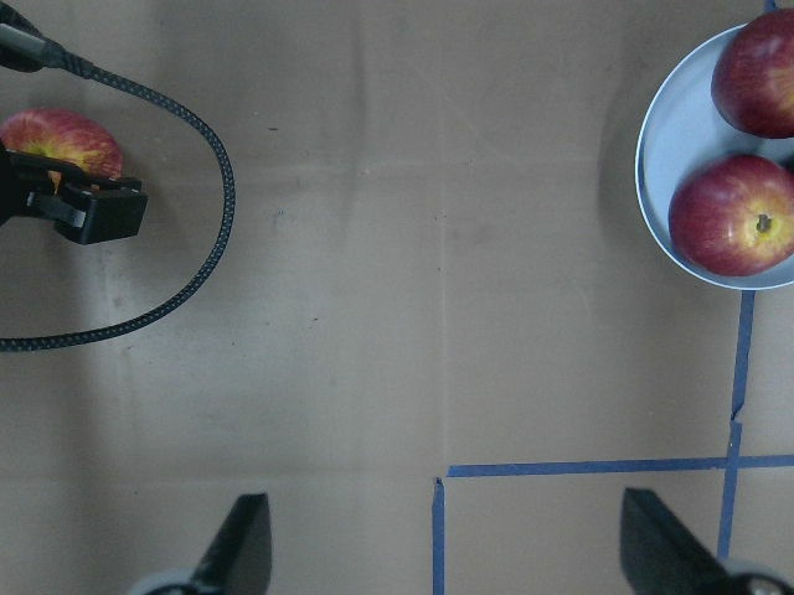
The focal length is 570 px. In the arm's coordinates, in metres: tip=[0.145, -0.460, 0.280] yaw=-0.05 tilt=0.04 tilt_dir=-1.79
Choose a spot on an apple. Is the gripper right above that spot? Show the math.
Apple: pixel (732, 210)
Going straight down, the gripper lands at: (419, 325)
Error right in the picture: about 0.194 m
Error up in the picture: about 0.083 m
Picture right, in the arm's axes = (cos(yaw), sin(yaw)) = (cos(-0.05), sin(-0.05)) = (0.999, -0.050)
Picture up, in the arm's axes = (-sin(yaw), cos(yaw)) = (0.050, 0.999)
Move = error right * picture right + error up * picture up = 0.194 * (0.999, -0.050) + 0.083 * (0.050, 0.999) = (0.198, 0.073) m
Goal = tip + move = (0.145, -0.460) + (0.198, 0.073) = (0.343, -0.387) m
Distance to move = sqrt(0.198^2 + 0.073^2) = 0.211 m
Lined up (within 0.02 m)? 0.211 >= 0.02, so no
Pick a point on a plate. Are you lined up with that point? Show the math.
Plate: pixel (685, 133)
Going straight down, the gripper lands at: (419, 325)
Error right in the picture: about 0.189 m
Error up in the picture: about 0.138 m
Picture right, in the arm's axes = (cos(yaw), sin(yaw)) = (cos(-0.05), sin(-0.05)) = (0.999, -0.050)
Picture up, in the arm's axes = (-sin(yaw), cos(yaw)) = (0.050, 0.999)
Move = error right * picture right + error up * picture up = 0.189 * (0.999, -0.050) + 0.138 * (0.050, 0.999) = (0.196, 0.128) m
Goal = tip + move = (0.145, -0.460) + (0.196, 0.128) = (0.341, -0.332) m
Distance to move = sqrt(0.196^2 + 0.128^2) = 0.234 m
Lined up (within 0.02 m)? 0.234 >= 0.02, so no
